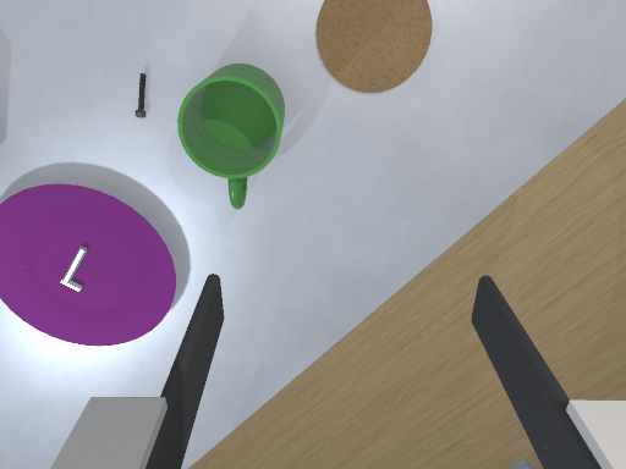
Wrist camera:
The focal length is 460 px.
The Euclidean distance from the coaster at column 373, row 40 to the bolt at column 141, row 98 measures 19.6 cm.
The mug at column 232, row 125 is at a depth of 39.4 cm.
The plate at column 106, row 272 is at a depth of 45.7 cm.
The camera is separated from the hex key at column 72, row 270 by 44.8 cm.
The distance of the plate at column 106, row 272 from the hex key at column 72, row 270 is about 3.1 cm.
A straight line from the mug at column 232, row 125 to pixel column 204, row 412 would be 35.2 cm long.
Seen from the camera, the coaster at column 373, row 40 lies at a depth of 36.6 cm.
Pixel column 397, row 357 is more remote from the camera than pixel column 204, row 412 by 105.7 cm.
